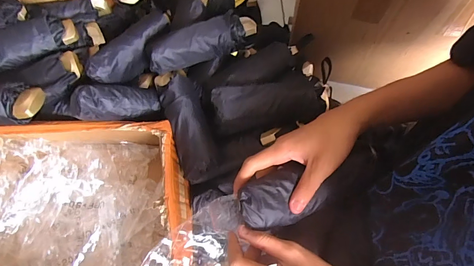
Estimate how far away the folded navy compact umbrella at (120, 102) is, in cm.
45.0
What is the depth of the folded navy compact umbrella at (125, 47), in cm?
48.6
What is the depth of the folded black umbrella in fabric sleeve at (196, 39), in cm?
46.3
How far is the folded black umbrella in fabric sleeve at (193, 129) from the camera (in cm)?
46.4
